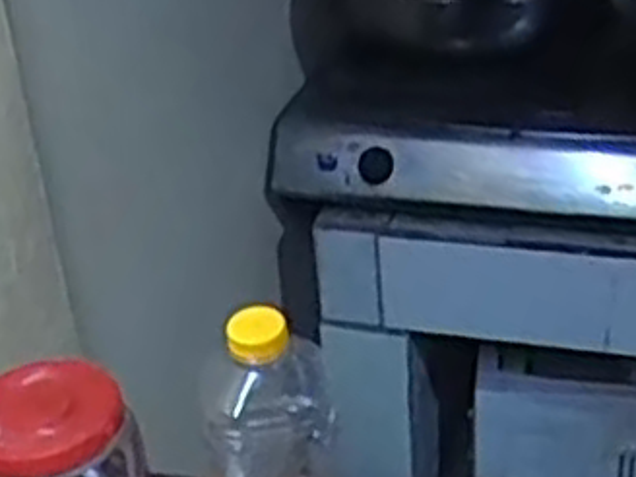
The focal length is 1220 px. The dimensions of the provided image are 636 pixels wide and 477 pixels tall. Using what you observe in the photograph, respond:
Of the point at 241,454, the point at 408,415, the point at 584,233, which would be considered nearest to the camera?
the point at 241,454

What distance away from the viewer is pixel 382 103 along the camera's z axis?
5.598 ft

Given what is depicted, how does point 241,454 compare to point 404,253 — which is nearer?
point 241,454

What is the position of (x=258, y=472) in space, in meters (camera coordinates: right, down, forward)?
(-0.033, 0.130, 0.670)

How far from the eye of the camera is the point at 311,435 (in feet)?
2.203

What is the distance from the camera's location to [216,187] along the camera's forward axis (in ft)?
5.291

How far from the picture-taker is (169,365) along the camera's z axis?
1.653 m

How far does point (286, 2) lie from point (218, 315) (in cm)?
42.5

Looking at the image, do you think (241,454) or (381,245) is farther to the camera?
(381,245)

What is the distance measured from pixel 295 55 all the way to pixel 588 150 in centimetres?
42.5

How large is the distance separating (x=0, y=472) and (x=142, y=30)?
2.887 feet

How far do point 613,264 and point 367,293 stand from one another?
32.7 centimetres

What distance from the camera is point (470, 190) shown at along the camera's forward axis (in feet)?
5.098

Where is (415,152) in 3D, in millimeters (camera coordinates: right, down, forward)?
(124, -108, 1549)

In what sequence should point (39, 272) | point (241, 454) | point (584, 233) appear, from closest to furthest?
point (241, 454)
point (39, 272)
point (584, 233)

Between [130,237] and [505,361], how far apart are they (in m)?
0.556

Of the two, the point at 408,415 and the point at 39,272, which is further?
the point at 408,415

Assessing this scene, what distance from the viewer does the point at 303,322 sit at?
1671 millimetres

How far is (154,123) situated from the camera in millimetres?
1592

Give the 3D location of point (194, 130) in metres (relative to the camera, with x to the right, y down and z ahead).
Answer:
(-0.160, -0.139, 1.598)

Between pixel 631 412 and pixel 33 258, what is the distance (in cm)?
97.9

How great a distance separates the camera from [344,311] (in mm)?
1652

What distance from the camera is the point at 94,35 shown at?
5.006 ft
